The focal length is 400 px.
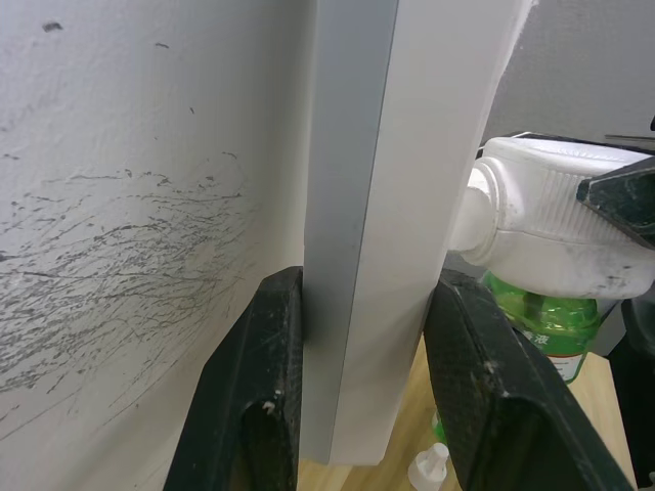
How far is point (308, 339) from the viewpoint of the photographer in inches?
3.51

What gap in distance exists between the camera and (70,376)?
83 mm

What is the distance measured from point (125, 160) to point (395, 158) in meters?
0.05

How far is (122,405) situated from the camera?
0.328ft

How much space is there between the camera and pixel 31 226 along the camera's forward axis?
0.06 m

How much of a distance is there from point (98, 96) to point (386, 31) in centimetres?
4.7

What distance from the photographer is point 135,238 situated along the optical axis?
8.5 cm

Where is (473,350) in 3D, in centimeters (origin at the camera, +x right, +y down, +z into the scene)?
(2.4, 1.7, 6.4)

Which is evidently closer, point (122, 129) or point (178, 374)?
point (122, 129)

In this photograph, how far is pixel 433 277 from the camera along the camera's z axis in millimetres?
80

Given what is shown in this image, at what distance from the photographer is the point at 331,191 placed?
0.07m

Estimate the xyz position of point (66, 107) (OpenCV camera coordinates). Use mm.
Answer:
(-40, -21, 62)

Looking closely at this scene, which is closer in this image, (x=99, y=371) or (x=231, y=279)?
(x=99, y=371)

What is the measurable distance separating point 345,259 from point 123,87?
49 mm

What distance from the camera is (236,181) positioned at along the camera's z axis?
0.11m

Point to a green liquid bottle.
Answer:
(537, 327)

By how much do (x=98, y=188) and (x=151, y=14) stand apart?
32 mm

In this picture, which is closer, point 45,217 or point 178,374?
point 45,217
